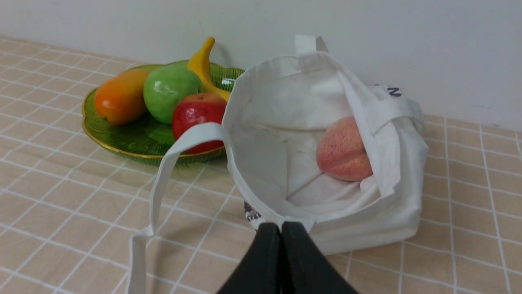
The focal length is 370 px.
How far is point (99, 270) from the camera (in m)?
0.341
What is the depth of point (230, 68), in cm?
59.8
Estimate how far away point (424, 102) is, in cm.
56.9
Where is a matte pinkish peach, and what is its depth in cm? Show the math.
Position in the image: (344, 149)
Edges: (330, 126), (350, 181)
Apparent size = sqrt((350 - 330)**2 + (181 - 126)**2) = 59 px
Real size ~ 6.8 cm
Depth = focal length * real size / apparent size = 370 * 6.8 / 59 = 42.6 cm
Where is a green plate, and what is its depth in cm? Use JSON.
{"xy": [127, 141], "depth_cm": 49.3}
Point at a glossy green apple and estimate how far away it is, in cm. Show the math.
Position in the image: (171, 91)
Edges: (148, 111), (189, 69)
Apparent size = sqrt((189 - 148)**2 + (111 - 69)**2) = 59 px
Real size ~ 7.8 cm
Depth = focal length * real size / apparent size = 370 * 7.8 / 59 = 48.9 cm
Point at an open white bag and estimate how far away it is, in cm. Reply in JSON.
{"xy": [367, 228], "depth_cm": 32.3}
